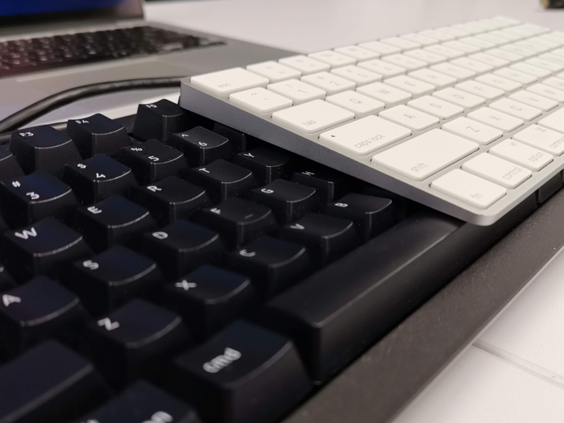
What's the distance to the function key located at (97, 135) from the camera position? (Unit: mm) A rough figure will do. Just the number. 224
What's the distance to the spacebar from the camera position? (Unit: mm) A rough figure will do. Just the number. 173
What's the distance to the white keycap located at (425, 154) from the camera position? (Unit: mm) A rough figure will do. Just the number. 216
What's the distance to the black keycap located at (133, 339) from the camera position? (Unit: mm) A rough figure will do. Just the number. 157
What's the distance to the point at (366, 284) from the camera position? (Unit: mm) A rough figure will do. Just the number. 175
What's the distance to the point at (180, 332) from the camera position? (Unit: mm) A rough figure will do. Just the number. 162
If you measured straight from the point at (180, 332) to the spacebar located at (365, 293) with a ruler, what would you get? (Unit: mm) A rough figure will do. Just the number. 38
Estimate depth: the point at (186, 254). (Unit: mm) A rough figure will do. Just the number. 177
